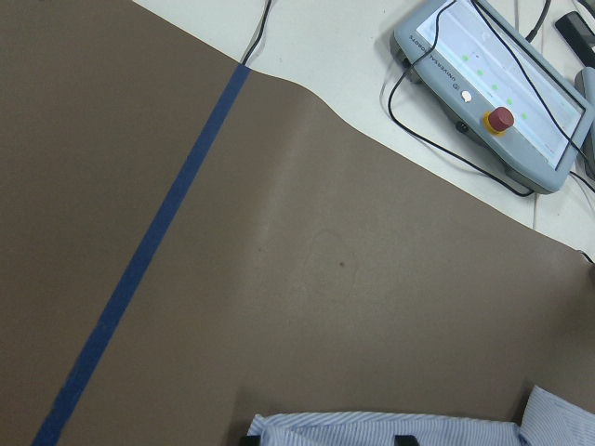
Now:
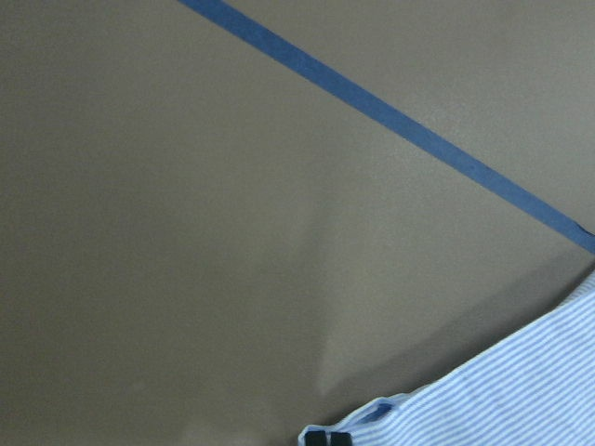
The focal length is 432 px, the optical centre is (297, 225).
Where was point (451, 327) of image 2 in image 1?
out of view
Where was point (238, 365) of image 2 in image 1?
out of view
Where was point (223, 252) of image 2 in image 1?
out of view
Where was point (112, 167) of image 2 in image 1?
out of view
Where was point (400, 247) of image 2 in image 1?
out of view
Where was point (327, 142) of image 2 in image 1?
out of view
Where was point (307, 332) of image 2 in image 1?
out of view
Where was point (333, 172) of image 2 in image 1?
out of view
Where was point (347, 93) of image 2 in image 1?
out of view
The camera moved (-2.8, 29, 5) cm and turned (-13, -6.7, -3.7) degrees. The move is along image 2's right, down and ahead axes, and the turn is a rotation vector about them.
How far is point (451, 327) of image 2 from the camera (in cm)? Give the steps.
Match in image 1: out of view, so can't triangulate
Depth ~ 18.6 cm
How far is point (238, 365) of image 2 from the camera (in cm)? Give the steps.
Match in image 1: out of view, so can't triangulate
Depth ~ 15.8 cm
